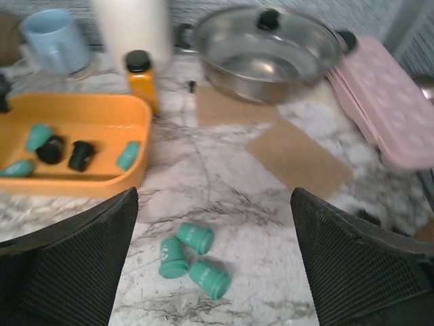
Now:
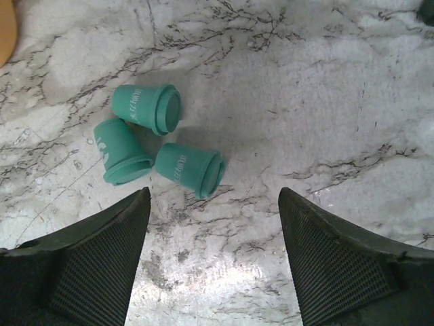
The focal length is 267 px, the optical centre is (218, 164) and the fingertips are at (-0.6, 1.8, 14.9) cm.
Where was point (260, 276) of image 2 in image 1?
out of view
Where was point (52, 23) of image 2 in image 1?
[158, 184]
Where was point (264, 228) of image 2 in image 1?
out of view
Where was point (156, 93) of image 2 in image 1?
[204, 230]
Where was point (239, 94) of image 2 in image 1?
[246, 246]
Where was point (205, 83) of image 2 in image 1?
[228, 235]
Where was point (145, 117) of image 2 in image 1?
[195, 241]
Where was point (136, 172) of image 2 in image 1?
[180, 269]
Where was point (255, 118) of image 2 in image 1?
[252, 261]
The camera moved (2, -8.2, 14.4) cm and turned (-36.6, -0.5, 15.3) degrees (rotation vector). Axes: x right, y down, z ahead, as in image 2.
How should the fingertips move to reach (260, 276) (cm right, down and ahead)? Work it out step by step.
Match in image 1: out of view, so can't triangulate
Estimated depth ≈ 21.3 cm
Right of the camera = (x − centre x) × depth ÷ focal length = (260 − 218) × 21.3 ÷ 267 = 3.4 cm
Down from the camera = (y − centre y) × depth ÷ focal length = (276 − 164) × 21.3 ÷ 267 = 8.9 cm
Offset = (right, down, depth) − fingertips = (3.4, 8.9, 21.3) − (-0.6, 1.8, 14.9) = (4.0, 7.1, 6.4) cm
Between the fingers? no
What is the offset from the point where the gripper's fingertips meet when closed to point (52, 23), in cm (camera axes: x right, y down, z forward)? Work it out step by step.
Match in image 1: (158, 184)
Lens distortion: small
Without the rotation = (158, 184) rotated by (36.6, 0.5, -15.3) degrees = (134, 17)
Disparity in x = 134 − 52 = 82 px
Pixels from centre = 134 − 218 = -84 px
Depth = (focal length × move right − pixels from centre × move ahead) ÷ disparity = (267 × 2 − (-84) × 14.4) ÷ 82 = (534 − (-1209.6)) ÷ 82 = 1743.6 ÷ 82 = 21.3 cm
Right of the camera ≈ -13.5 cm
Down from the camera ≈ -11.4 cm
Offset = (right, down, depth) − fingertips = (-13.5, -11.4, 21.3) − (-0.6, 1.8, 14.9) = (-12.9, -13.2, 6.4) cm
Between the fingers? no
